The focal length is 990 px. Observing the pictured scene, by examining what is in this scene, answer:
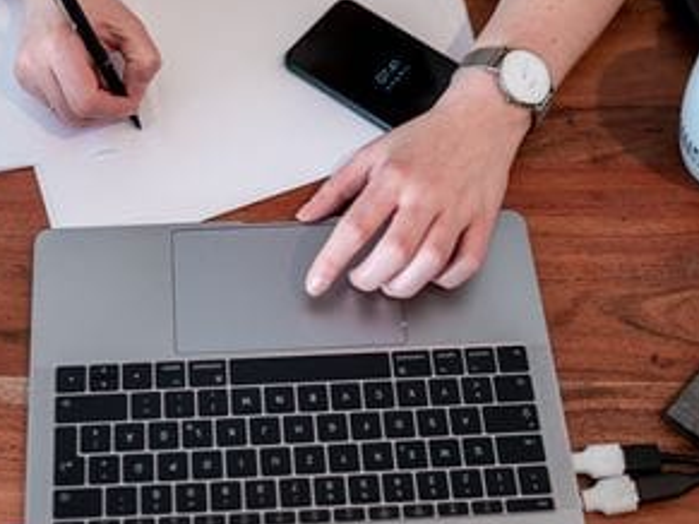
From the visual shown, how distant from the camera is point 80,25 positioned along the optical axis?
70cm

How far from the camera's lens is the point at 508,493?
0.63 meters

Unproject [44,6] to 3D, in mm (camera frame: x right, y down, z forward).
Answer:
(-239, -201, 751)

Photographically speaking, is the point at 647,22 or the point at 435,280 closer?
the point at 435,280

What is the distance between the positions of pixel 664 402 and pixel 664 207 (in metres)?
0.15

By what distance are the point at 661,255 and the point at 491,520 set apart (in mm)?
247

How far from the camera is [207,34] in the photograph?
79 cm

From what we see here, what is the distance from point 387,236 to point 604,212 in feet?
0.58

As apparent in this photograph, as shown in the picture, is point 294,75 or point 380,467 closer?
point 380,467

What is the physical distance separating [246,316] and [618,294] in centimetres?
27

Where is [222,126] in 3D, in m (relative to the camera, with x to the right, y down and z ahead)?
(-0.10, -0.10, 0.75)

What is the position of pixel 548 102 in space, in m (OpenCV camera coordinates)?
(0.15, -0.12, 0.77)

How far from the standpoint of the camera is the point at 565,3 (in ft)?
2.60

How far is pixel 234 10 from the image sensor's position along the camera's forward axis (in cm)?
80

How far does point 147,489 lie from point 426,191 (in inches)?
11.0

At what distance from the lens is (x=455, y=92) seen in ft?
2.49

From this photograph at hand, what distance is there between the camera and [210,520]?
1.96ft

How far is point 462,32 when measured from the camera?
2.71 feet

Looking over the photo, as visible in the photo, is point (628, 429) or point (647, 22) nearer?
point (628, 429)

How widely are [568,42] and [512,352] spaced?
0.26m

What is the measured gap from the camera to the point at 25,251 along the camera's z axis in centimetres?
69
